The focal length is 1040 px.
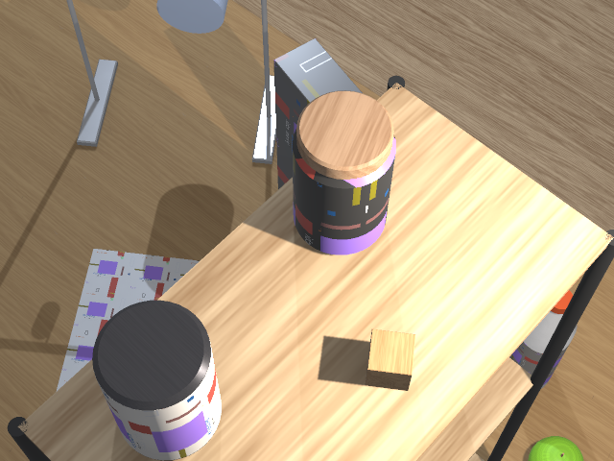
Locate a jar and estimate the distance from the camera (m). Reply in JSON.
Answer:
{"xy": [342, 171], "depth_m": 0.703}

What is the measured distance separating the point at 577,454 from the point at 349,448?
65.5 centimetres

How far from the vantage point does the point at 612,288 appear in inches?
58.07

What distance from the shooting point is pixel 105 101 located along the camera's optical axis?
63.63 inches

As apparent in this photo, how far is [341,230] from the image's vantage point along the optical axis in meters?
0.767

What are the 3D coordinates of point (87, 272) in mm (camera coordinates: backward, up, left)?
(-1483, -59, 312)

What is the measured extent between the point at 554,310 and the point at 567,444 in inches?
7.59

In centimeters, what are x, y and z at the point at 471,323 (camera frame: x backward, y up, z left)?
(-77.9, -6.9, -12.3)

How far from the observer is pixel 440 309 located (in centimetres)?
78.5

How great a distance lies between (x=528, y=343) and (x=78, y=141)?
2.425ft

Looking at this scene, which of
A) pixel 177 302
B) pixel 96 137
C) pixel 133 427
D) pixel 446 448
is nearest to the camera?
pixel 133 427

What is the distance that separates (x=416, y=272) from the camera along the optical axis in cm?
80.0

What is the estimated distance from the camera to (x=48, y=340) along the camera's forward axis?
143.1cm

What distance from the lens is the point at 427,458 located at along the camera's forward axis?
1.037 m

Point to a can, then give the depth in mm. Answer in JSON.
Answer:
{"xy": [158, 378], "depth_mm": 639}

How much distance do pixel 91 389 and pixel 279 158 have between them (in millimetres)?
751

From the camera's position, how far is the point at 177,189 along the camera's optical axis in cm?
155.2

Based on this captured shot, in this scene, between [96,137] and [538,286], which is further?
[96,137]

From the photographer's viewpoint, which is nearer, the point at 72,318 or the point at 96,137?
the point at 72,318
